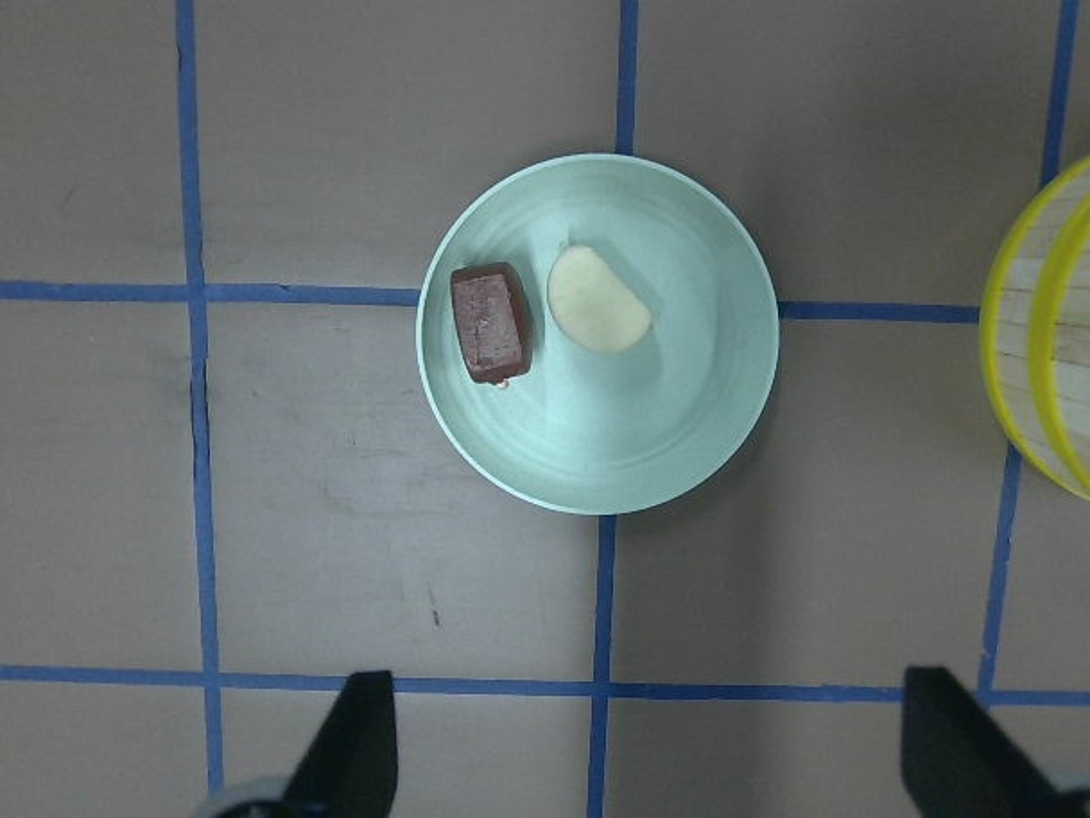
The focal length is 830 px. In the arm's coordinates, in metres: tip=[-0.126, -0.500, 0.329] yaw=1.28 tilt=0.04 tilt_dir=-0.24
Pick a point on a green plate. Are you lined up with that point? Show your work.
Green plate: at (592, 433)
Spot straight below the gripper: (598, 404)
Offset right in the image ≈ -0.003 m
Offset up in the image ≈ -0.017 m
Image right, in the arm's axes = (cos(yaw), sin(yaw)) = (cos(1.28), sin(1.28)) = (0.287, 0.958)
Image up, in the arm's axes = (-sin(yaw), cos(yaw)) = (-0.958, 0.287)
Move = offset right · image right + offset up · image up = -0.003 · (0.287, 0.958) + (-0.017) · (-0.958, 0.287) = (0.015, -0.008) m
New position = tip + move = (-0.126, -0.500) + (0.015, -0.008) = (-0.111, -0.508) m
Distance to move = √(0.015² + (-0.008)²) = 0.017 m
Lined up (within 0.02 m)? 0.017 < 0.02, so yes
